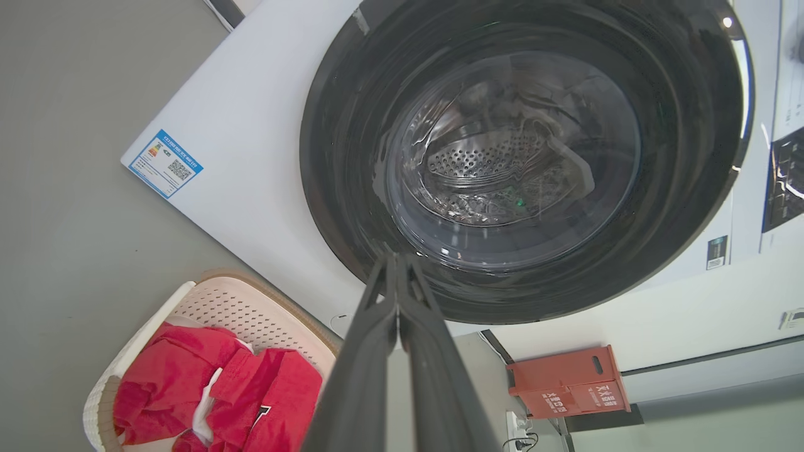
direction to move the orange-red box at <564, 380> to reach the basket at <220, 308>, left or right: left
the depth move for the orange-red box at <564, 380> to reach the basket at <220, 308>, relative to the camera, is closer
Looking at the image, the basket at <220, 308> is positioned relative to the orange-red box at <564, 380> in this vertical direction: up.
